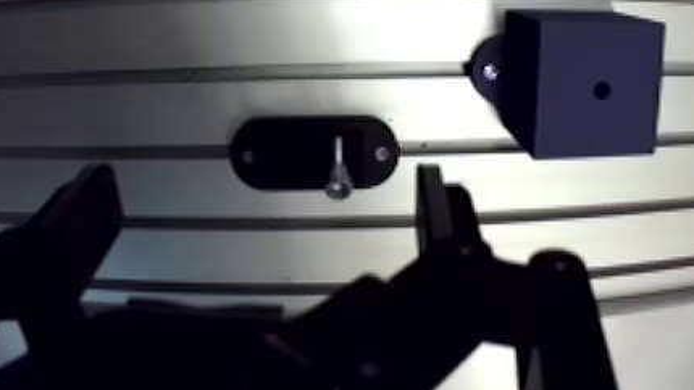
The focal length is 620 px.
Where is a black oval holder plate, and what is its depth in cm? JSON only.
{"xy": [281, 144], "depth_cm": 36.9}
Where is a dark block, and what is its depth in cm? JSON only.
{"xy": [581, 57], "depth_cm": 31.0}
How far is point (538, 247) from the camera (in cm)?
41.2
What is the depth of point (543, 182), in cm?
40.1
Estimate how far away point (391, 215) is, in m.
0.41
